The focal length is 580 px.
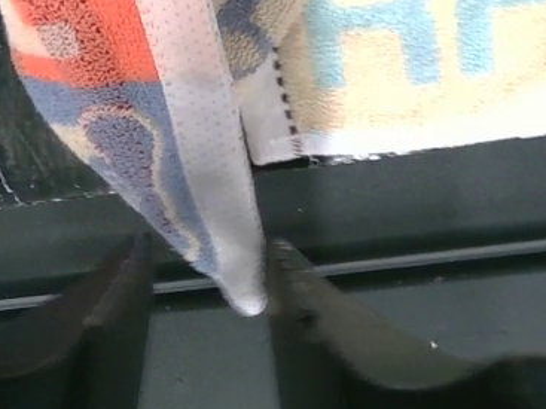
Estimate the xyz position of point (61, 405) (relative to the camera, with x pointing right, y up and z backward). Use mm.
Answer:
(-25, -23, -66)

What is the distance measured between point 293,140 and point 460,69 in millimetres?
49

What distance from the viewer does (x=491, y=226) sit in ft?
0.585

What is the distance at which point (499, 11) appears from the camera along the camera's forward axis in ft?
0.516

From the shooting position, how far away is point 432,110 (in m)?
0.163

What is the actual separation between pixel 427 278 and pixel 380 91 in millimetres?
60

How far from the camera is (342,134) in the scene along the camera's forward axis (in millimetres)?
165

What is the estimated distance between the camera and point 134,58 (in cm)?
11.5

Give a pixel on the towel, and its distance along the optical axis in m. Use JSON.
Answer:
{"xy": [451, 14], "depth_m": 0.157}

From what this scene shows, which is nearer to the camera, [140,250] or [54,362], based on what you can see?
[54,362]

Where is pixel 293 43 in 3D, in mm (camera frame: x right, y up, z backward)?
(5, 44, -157)

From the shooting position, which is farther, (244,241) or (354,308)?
(244,241)

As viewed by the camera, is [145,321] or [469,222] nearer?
[145,321]

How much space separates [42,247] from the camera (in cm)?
18.0

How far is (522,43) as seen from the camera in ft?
0.524

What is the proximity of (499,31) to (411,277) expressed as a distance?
7.4cm

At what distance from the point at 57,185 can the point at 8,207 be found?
1.8cm

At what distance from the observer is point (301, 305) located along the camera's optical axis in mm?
101
